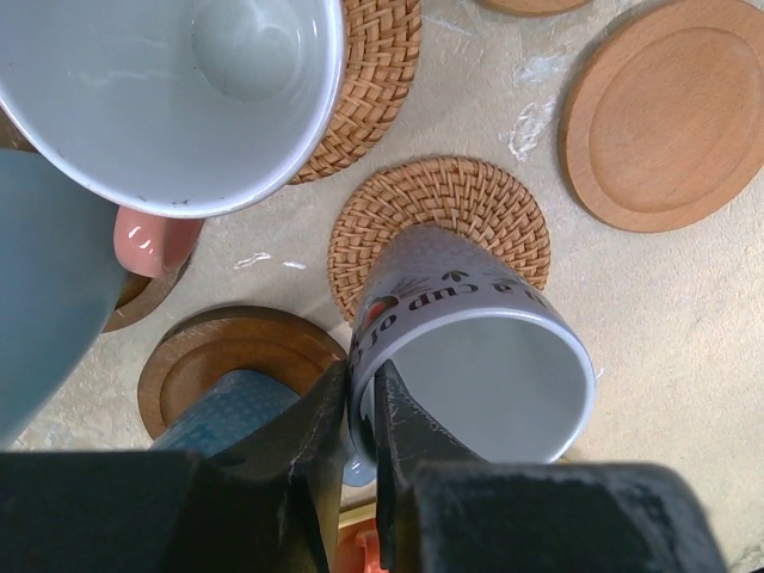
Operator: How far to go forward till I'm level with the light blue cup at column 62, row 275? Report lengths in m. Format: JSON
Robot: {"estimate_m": 0.009}
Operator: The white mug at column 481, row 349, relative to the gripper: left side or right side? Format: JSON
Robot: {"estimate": "right"}
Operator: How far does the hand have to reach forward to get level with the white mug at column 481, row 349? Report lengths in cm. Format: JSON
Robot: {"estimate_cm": 2.1}
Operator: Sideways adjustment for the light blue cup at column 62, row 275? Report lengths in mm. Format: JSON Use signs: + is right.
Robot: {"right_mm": -83}
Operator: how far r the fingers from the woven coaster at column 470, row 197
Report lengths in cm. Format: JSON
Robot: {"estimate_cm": 8.9}
